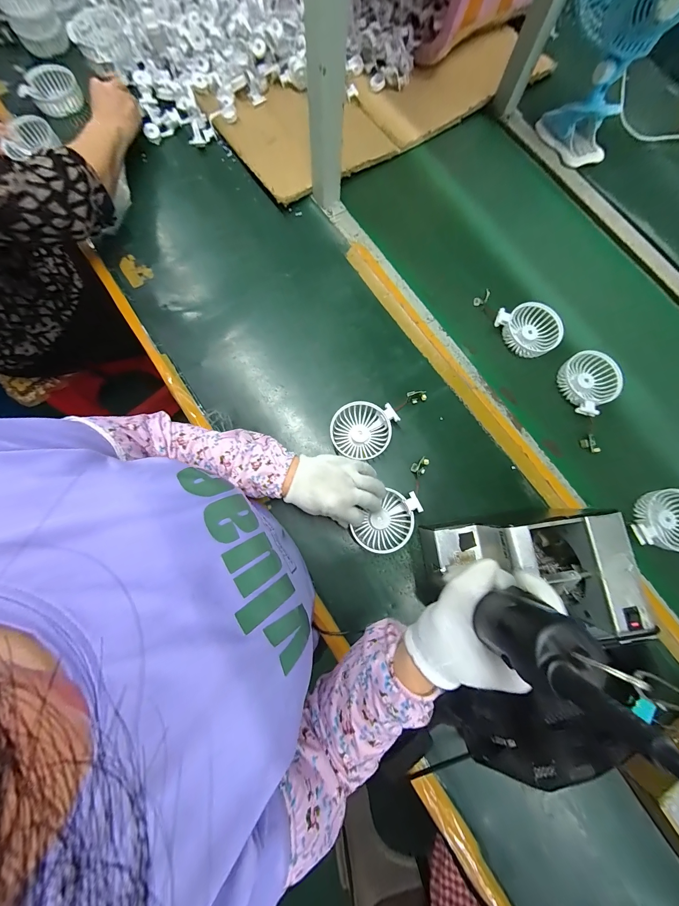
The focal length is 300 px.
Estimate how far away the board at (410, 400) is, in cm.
47.7
